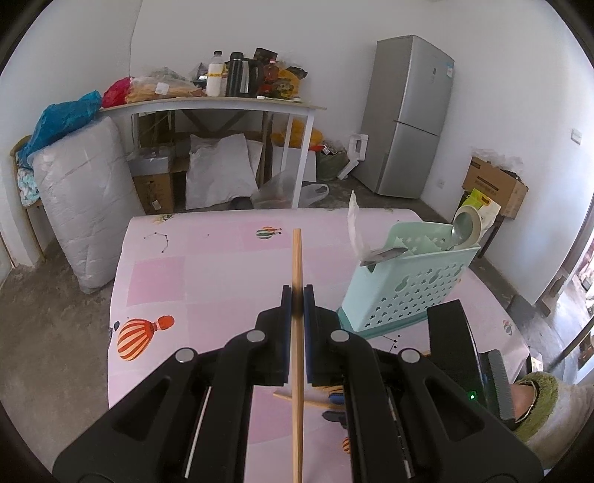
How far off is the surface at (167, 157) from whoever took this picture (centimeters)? Around 102.1 centimeters.
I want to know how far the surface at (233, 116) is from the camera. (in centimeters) Around 162.3 centimeters.
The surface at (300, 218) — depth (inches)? Around 20.0 inches.
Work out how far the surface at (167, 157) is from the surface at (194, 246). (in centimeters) Around 93.9 centimeters.
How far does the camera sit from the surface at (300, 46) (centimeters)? Around 157.2 centimeters.
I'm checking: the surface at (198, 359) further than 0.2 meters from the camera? No.
